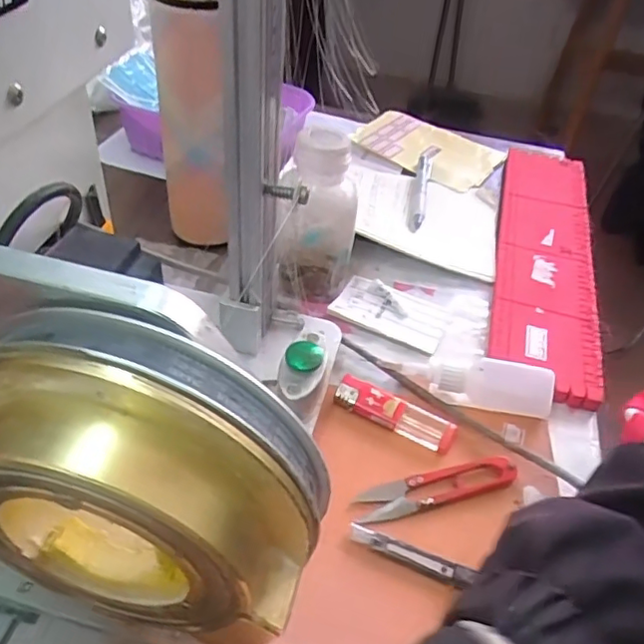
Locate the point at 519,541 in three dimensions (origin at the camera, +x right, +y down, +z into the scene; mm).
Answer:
(77, 86, 234)

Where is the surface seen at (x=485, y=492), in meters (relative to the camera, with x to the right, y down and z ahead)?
(0.101, 0.105, 0.368)

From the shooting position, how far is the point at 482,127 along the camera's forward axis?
182.4cm

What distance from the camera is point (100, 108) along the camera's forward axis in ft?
2.028

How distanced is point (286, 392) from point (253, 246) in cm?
8.9

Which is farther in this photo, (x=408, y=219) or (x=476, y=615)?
(x=408, y=219)

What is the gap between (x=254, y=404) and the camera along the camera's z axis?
0.545 feet

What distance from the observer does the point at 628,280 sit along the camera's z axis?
5.161ft

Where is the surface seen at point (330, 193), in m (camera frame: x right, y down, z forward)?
(0.006, -0.091, 0.424)

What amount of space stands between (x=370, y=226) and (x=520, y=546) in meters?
0.336

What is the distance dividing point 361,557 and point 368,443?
0.074 meters

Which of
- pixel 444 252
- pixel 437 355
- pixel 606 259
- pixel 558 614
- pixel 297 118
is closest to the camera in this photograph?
pixel 558 614

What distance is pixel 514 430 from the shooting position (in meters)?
0.405

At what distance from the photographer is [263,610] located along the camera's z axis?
0.180 m

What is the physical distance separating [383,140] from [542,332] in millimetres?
296

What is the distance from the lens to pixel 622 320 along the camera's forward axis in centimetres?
168.0

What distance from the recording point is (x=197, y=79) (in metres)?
0.390

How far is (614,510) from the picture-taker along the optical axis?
0.235 m

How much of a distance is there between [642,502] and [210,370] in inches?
7.24

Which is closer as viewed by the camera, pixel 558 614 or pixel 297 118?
pixel 558 614

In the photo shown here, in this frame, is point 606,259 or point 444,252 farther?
point 606,259

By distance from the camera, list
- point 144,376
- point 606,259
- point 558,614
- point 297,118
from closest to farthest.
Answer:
point 144,376
point 558,614
point 297,118
point 606,259

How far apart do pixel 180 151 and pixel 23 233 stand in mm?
165
